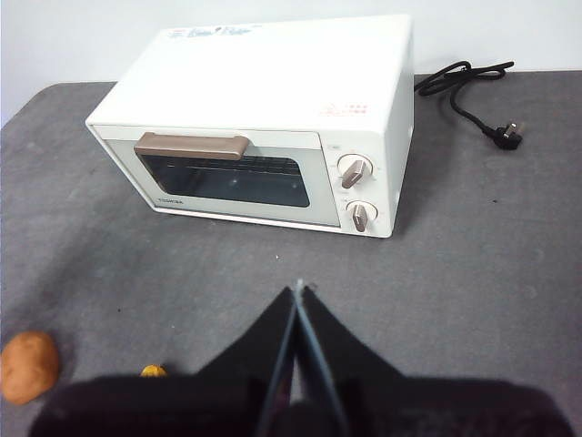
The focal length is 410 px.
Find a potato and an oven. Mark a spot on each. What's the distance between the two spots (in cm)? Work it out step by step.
Potato: at (29, 364), depth: about 47.8 cm
Oven: at (264, 118), depth: about 42.0 cm
Difference in the image plane: about 38.9 cm
Depth difference = 47.8 - 42.0 = 5.8 cm
Distance = sqrt(difference in the image plane^2 + depth difference^2) = sqrt(38.9^2 + 5.8^2) = 39.3 cm
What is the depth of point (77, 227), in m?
0.677
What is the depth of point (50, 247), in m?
0.662
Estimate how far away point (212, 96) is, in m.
0.467
